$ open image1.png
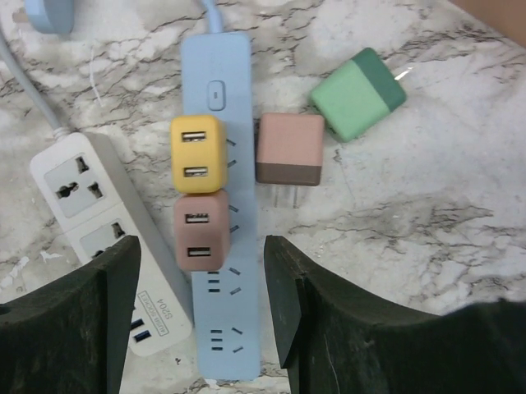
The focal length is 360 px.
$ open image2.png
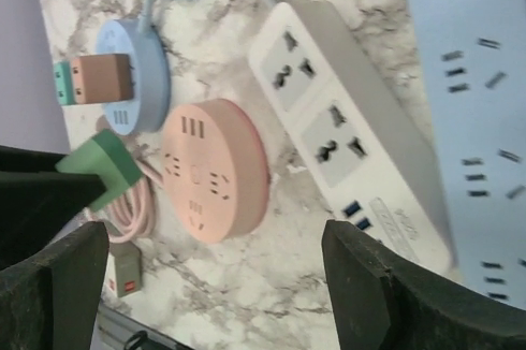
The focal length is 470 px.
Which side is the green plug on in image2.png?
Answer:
left
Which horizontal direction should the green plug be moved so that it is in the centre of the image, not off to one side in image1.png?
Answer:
left
